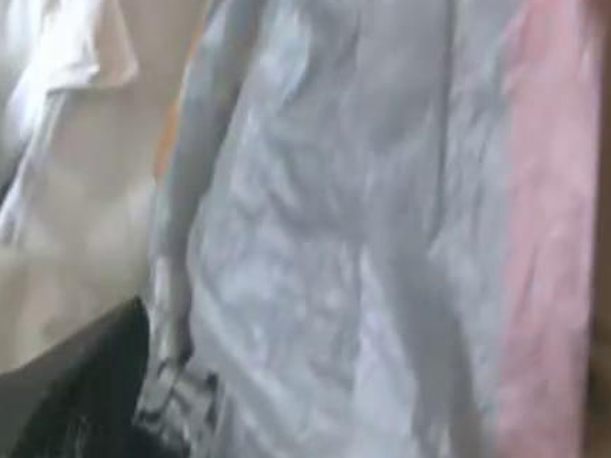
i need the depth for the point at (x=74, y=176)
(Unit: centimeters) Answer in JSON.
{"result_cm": 51.2}

